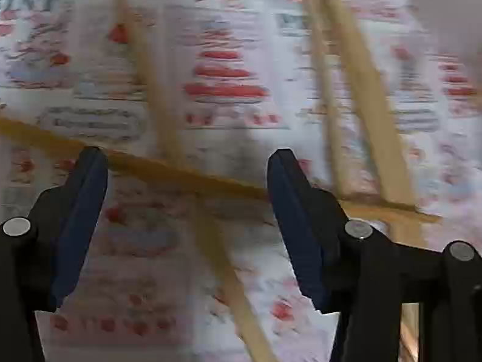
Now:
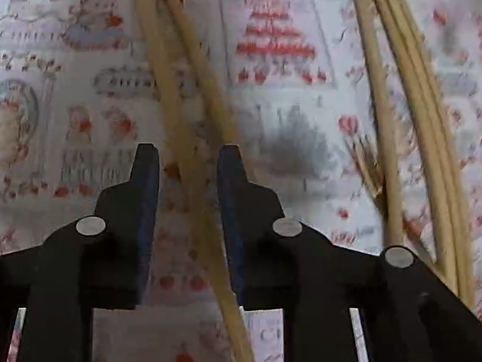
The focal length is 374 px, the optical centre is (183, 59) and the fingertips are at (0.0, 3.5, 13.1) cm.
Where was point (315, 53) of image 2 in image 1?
[268, 93]
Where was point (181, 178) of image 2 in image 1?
[124, 222]
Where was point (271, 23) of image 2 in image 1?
[222, 63]
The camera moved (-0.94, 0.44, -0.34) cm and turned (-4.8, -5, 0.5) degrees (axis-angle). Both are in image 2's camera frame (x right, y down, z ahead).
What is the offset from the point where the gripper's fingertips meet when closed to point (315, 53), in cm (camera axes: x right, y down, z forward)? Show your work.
In image 1: (268, 93)
Lens distortion: too large to triangulate
Depth ≈ 17.7 cm
Right of the camera ≈ 6.5 cm
Down from the camera ≈ -0.3 cm
From the fingertips = (right, down, depth) - fingertips = (6.5, -0.3, 17.7) - (0.0, 3.5, 13.1) = (6.5, -3.8, 4.6) cm
Between the fingers? no
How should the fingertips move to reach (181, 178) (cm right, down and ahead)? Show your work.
In image 1: (124, 222)
Lens distortion: too large to triangulate
Depth ≈ 13.8 cm
Right of the camera ≈ -0.1 cm
Down from the camera ≈ 4.6 cm
From the fingertips = (right, down, depth) - fingertips = (-0.1, 4.6, 13.8) - (0.0, 3.5, 13.1) = (-0.1, 1.1, 0.7) cm
Between the fingers? maybe
